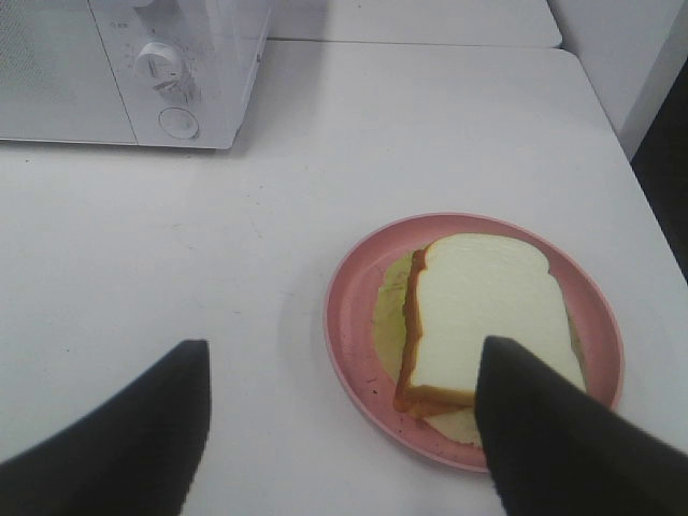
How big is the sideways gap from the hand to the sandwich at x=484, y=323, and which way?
right by 9.7 centimetres
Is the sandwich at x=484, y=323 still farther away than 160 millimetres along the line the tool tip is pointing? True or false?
true
